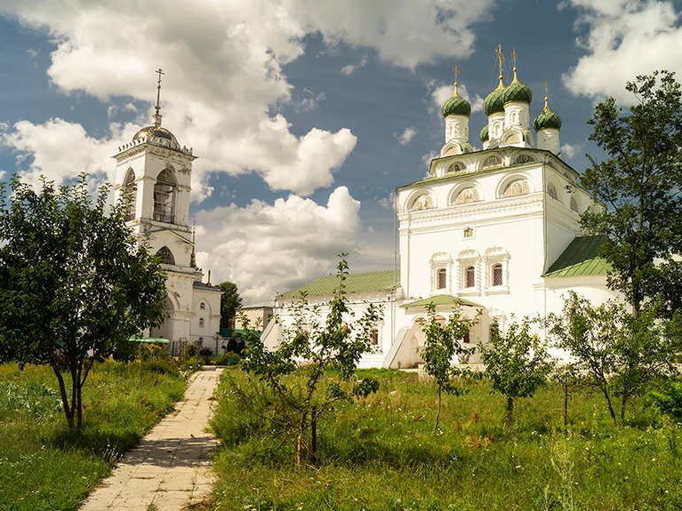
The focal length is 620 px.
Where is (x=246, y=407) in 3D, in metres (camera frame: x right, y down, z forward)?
(-1.32, 2.13, 8.65)

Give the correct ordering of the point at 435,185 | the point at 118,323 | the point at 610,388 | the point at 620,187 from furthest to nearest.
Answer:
1. the point at 435,185
2. the point at 620,187
3. the point at 610,388
4. the point at 118,323

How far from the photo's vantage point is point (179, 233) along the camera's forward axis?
38.4 metres

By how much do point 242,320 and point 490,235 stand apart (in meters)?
22.0

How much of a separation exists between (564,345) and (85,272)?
7.98 m

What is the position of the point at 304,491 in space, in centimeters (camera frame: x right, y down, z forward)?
(-35, 226, 591)

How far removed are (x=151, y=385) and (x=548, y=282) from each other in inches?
650

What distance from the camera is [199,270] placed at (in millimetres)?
38034

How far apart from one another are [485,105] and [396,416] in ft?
81.6

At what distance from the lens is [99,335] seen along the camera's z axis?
339 inches

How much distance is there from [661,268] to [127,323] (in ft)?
52.3

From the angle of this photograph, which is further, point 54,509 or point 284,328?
point 284,328

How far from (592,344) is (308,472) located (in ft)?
20.9

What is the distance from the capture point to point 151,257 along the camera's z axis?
375 inches

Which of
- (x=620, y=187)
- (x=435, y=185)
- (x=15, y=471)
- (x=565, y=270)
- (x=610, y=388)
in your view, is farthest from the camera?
(x=435, y=185)

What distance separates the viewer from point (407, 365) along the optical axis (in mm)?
27095

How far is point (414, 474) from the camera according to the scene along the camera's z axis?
6617mm

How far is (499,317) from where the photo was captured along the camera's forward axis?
26.4 m

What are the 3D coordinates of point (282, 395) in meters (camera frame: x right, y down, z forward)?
(-0.68, 1.63, 7.18)

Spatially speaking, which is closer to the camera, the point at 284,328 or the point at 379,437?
the point at 284,328

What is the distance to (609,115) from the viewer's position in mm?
19674

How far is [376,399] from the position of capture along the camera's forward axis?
41.8 ft

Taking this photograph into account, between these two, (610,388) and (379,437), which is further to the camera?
(610,388)
